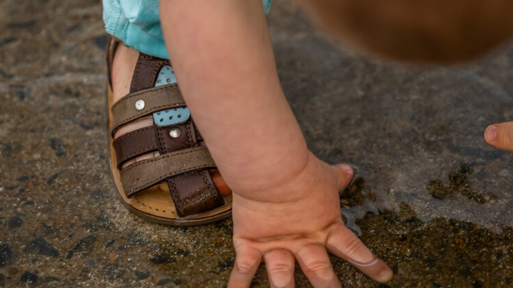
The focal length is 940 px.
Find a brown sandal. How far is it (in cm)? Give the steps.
Position in the image: (167, 147)
Edges: (115, 39), (187, 223)
Size in pixels = √((187 - 115)² + (223 - 39)²) = 198 px
Physical size ≈ 11.5 cm
Depth = focal length · physical size / size in pixels = 940 · 11.5 / 198 = 54.6 cm
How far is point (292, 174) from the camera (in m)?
0.468
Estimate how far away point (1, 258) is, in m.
0.527
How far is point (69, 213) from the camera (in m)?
0.550
